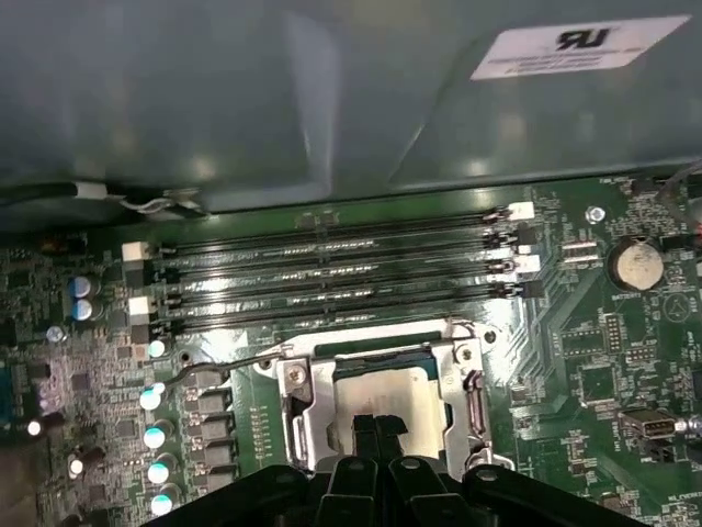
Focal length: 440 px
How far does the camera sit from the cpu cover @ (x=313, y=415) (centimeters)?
17 centimeters.
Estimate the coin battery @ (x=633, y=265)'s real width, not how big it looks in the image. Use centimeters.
2 centimeters.
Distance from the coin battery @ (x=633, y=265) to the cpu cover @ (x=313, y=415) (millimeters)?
146 millimeters.
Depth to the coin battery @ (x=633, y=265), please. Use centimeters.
18 centimeters.
